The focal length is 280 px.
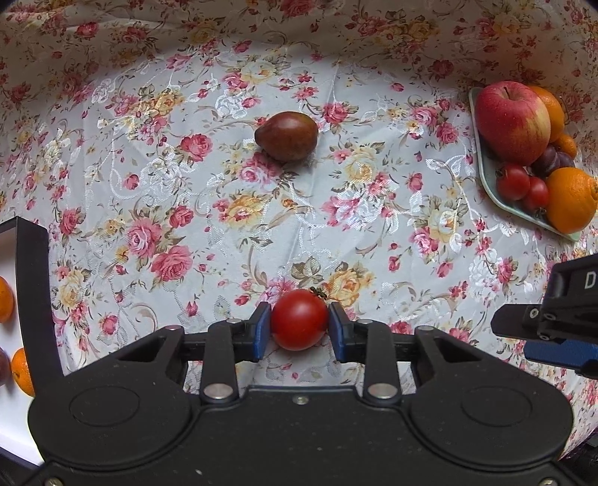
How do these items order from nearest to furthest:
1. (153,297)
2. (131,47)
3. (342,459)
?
1. (342,459)
2. (153,297)
3. (131,47)

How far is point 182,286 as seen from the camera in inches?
6.42

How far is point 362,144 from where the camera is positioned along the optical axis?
19.3 centimetres

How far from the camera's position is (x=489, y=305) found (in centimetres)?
17.8

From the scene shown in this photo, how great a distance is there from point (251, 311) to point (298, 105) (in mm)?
153

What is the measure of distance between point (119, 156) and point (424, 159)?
0.239m

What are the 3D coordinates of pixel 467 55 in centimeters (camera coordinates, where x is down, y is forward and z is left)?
(-18.0, 18.6, -15.8)

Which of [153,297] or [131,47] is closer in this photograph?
[153,297]

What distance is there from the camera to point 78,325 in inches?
5.82

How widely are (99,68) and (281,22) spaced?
19.0 cm

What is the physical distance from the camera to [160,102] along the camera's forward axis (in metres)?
0.188

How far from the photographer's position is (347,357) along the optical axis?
0.330ft

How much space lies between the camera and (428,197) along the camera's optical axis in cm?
19.1

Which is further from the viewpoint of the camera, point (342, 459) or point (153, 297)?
point (153, 297)

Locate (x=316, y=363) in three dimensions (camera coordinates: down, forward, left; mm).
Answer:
(74, 161, -9)

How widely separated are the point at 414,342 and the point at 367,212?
108mm

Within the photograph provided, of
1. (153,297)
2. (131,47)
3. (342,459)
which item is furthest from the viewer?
(131,47)

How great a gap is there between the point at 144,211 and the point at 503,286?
278 millimetres

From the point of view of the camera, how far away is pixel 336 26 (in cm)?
18.6

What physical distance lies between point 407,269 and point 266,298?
0.094 metres

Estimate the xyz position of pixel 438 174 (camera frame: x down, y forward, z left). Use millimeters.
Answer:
(-55, 197, -107)

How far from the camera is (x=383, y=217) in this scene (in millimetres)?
184
